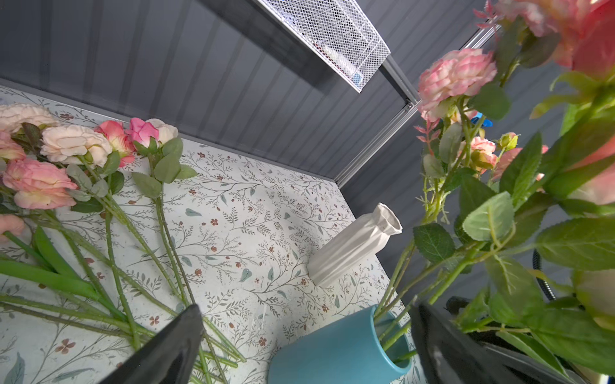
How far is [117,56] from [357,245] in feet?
1.976

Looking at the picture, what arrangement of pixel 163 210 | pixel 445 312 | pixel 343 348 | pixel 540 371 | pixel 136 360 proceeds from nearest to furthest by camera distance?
pixel 136 360
pixel 540 371
pixel 343 348
pixel 163 210
pixel 445 312

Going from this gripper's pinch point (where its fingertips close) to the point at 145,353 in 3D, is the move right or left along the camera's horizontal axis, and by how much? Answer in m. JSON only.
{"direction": "left", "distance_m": 0.049}

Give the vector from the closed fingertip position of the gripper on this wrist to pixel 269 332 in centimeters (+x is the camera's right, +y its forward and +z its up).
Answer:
(-6.9, 29.9, -18.9)

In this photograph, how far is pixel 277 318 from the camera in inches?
16.55

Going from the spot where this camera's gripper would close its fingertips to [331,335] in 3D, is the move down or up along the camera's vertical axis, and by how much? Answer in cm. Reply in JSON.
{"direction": "down", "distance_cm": 13.0}

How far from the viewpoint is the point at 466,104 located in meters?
0.211

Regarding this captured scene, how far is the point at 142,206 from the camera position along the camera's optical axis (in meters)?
0.388

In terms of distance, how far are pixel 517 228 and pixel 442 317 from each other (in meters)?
0.136

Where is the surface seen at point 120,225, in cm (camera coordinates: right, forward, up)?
(-30.3, 34.9, -4.9)

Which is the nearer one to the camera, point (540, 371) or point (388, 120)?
point (540, 371)

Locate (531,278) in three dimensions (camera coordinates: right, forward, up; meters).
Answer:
(0.173, 0.166, -0.062)

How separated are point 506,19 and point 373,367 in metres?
0.339

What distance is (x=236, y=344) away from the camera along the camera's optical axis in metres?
0.348

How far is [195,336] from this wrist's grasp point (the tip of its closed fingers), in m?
0.046

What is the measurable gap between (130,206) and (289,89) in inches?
18.23

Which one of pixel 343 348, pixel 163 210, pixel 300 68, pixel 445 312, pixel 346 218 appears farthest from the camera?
pixel 346 218

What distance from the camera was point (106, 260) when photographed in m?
0.301

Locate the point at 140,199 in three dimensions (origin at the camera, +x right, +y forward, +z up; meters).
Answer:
(-0.306, 0.394, -0.012)

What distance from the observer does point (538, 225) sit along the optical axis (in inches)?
6.25

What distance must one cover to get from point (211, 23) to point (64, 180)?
369mm

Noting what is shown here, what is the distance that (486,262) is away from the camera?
18.0cm

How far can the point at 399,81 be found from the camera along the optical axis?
720mm

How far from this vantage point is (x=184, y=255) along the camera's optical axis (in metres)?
0.382

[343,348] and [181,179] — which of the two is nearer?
[343,348]

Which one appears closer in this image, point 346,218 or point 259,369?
point 259,369
